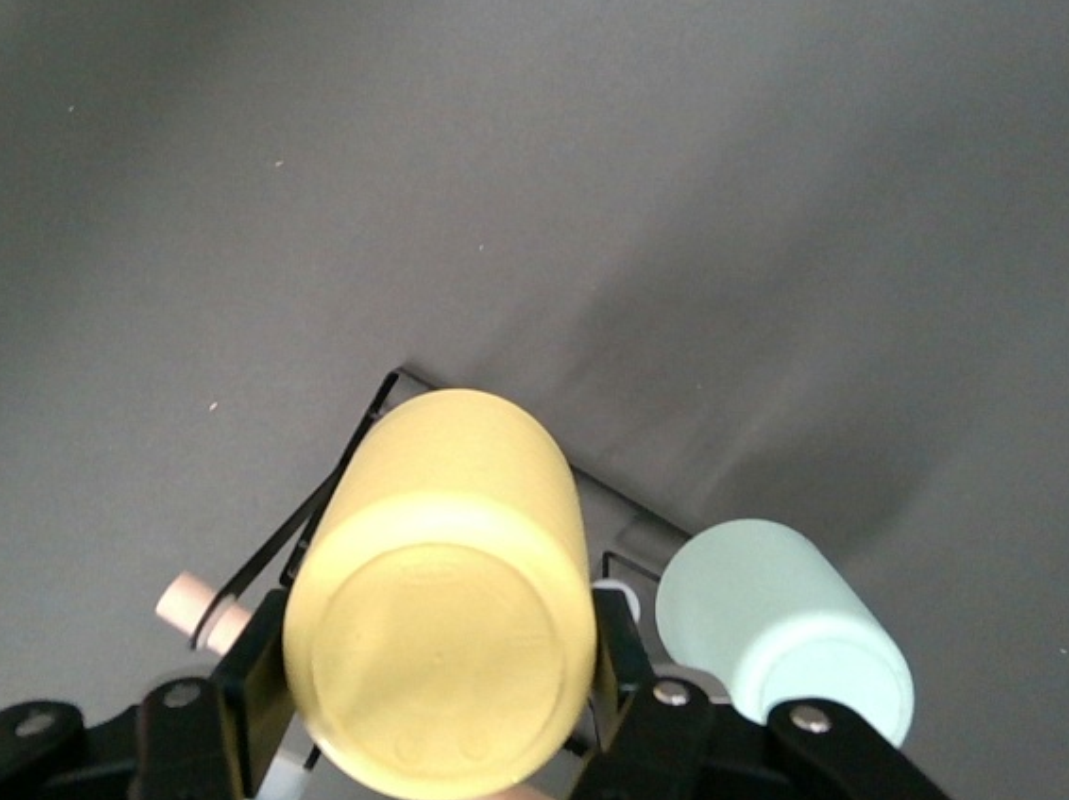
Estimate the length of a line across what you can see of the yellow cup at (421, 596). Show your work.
Actual size ≈ 5.6 cm
Edge pixels: (289, 596), (590, 596)
Size in the image = 590 − 289 = 301 px
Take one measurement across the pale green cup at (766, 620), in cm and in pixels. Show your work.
Actual size ≈ 10.0 cm
Edge pixels: (678, 552), (910, 731)
Size in the image = √((910 − 678)² + (731 − 552)²) = 293 px
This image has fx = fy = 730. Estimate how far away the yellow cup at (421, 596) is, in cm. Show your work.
Depth = focal length × actual size / size in the image = 730 × 5.6 / 301 = 13.6 cm
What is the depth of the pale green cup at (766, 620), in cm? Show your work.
Depth = focal length × actual size / size in the image = 730 × 10.0 / 293 = 24.9 cm
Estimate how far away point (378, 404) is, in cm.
37.7
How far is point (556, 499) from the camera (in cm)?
15.6
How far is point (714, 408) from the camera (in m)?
0.37
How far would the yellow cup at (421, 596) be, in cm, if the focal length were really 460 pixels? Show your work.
Depth = focal length × actual size / size in the image = 460 × 5.6 / 301 = 8.6 cm
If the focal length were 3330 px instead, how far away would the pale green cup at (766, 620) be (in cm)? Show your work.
Depth = focal length × actual size / size in the image = 3330 × 10.0 / 293 = 113.7 cm
